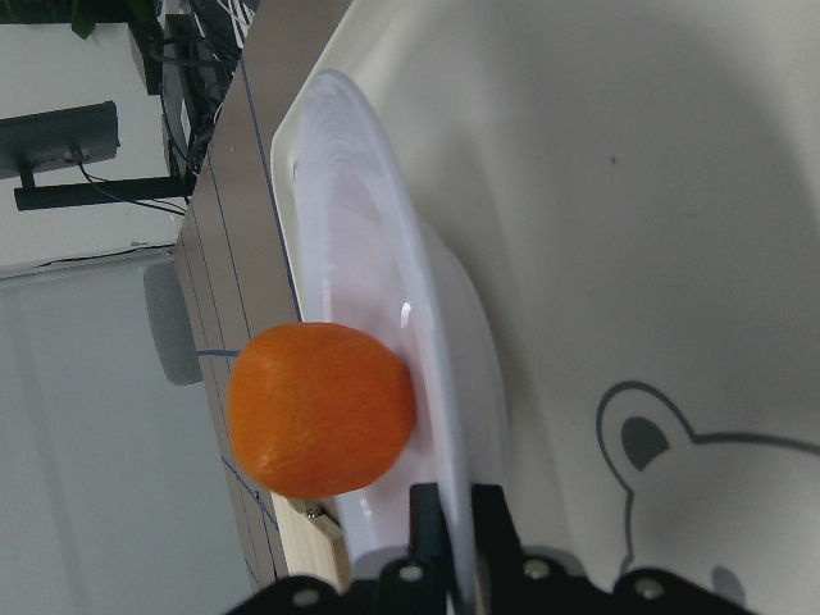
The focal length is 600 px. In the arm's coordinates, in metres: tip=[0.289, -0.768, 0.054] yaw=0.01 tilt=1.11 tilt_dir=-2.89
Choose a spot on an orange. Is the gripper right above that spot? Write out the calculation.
Orange: pixel (322, 410)
Going straight down, the gripper lands at: (592, 471)
Offset right in the picture ≈ -0.037 m
Offset up in the picture ≈ 0.022 m
Picture right, in the arm's axes = (cos(yaw), sin(yaw)) = (cos(0.01), sin(0.01)) = (1.000, 0.010)
Picture up, in the arm's axes = (-sin(yaw), cos(yaw)) = (-0.010, 1.000)
Move = offset right · picture right + offset up · picture up = -0.037 · (1.000, 0.010) + 0.022 · (-0.010, 1.000) = (-0.037, 0.022) m
New position = tip + move = (0.289, -0.768) + (-0.037, 0.022) = (0.252, -0.746) m
Length of the move = √((-0.037)² + 0.022²) = 0.043 m
Lined up (within 0.02 m)? 0.043 ≥ 0.02, so no
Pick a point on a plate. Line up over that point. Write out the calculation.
Plate: pixel (344, 218)
Going straight down, the gripper lands at: (592, 471)
Offset right in the picture ≈ -0.112 m
Offset up in the picture ≈ 0.064 m
Picture right, in the arm's axes = (cos(yaw), sin(yaw)) = (cos(0.01), sin(0.01)) = (1.000, 0.010)
Picture up, in the arm's axes = (-sin(yaw), cos(yaw)) = (-0.010, 1.000)
Move = offset right · picture right + offset up · picture up = -0.112 · (1.000, 0.010) + 0.064 · (-0.010, 1.000) = (-0.113, 0.063) m
New position = tip + move = (0.289, -0.768) + (-0.113, 0.063) = (0.176, -0.705) m
Length of the move = √((-0.113)² + 0.063²) = 0.129 m
Already lined up (within 0.02 m)? 0.129 ≥ 0.02, so no
